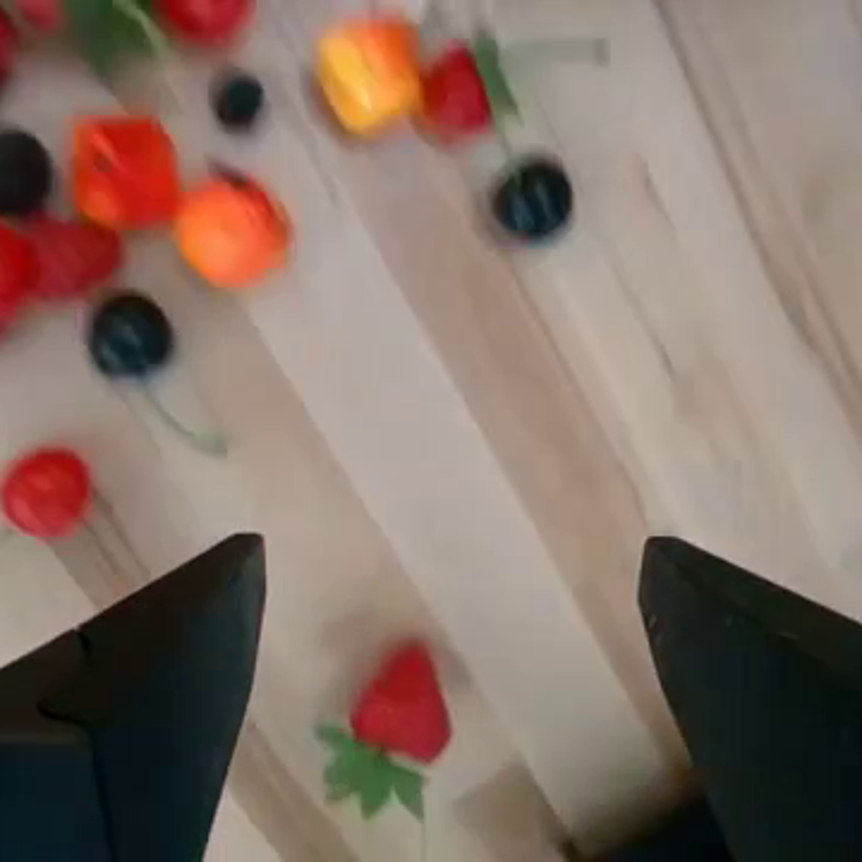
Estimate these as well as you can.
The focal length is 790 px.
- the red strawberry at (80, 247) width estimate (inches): 0.8
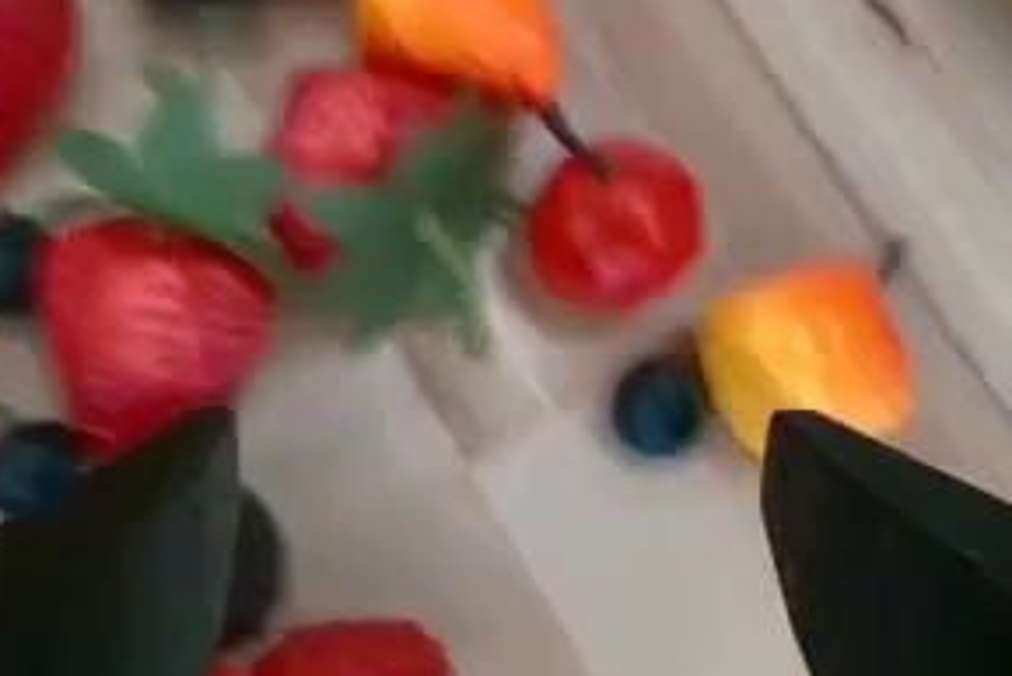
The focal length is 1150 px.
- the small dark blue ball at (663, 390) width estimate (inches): 0.5
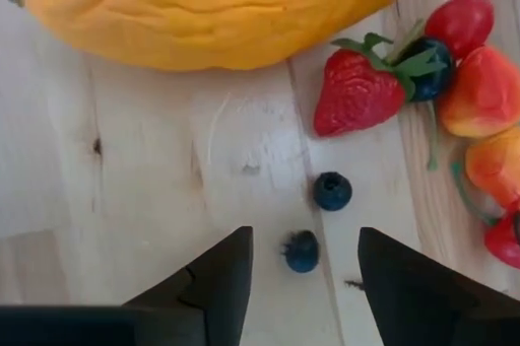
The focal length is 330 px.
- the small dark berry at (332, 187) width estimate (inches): 0.6
